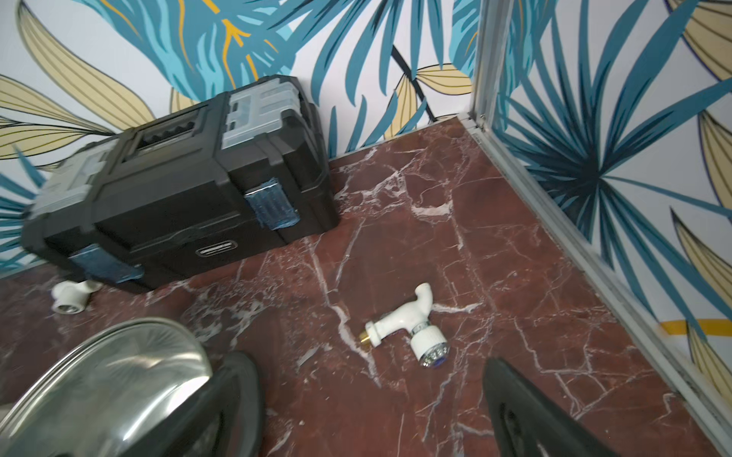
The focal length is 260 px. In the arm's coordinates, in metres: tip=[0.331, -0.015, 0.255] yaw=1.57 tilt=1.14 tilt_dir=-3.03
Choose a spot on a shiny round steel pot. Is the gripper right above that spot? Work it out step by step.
Shiny round steel pot: pixel (123, 379)
Spot straight below the gripper: (413, 415)
Offset right in the image ≈ -0.339 m
Offset up in the image ≈ 0.031 m
Image right, in the arm's axes = (cos(yaw), sin(yaw)) = (cos(1.57), sin(1.57)) = (0.001, 1.000)
Image up, in the arm's axes = (-sin(yaw), cos(yaw)) = (-1.000, 0.001)
Move = offset right × image right + offset up × image up = -0.339 × (0.001, 1.000) + 0.031 × (-1.000, 0.001) = (-0.031, -0.339) m
Goal = tip + move = (0.331, -0.015) + (-0.031, -0.339) = (0.300, -0.354) m
Distance to move = √((-0.031)² + (-0.339)²) = 0.340 m
Lined up (within 0.02 m)? 0.340 ≥ 0.02, so no
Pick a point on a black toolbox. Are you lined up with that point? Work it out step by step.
Black toolbox: pixel (207, 186)
Spot straight below the gripper: (413, 415)
Offset right in the image ≈ -0.211 m
Offset up in the image ≈ 0.207 m
Image right, in the arm's axes = (cos(yaw), sin(yaw)) = (cos(1.57), sin(1.57)) = (0.001, 1.000)
Image up, in the arm's axes = (-sin(yaw), cos(yaw)) = (-1.000, 0.001)
Move = offset right × image right + offset up × image up = -0.211 × (0.001, 1.000) + 0.207 × (-1.000, 0.001) = (-0.207, -0.211) m
Goal = tip + move = (0.331, -0.015) + (-0.207, -0.211) = (0.124, -0.226) m
Distance to move = √((-0.207)² + (-0.211)²) = 0.296 m
Lined up (within 0.02 m)? 0.296 ≥ 0.02, so no
